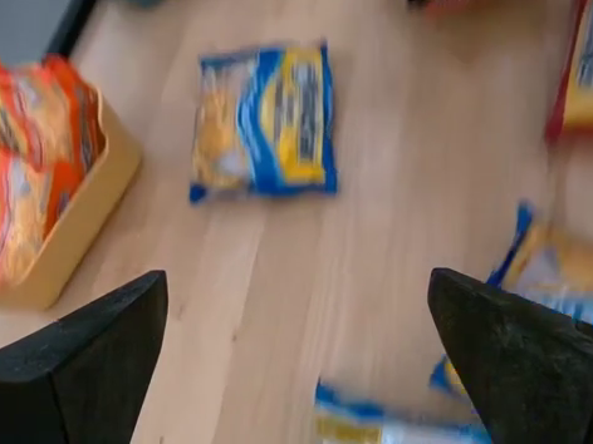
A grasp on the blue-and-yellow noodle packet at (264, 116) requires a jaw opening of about 108 millimeters.
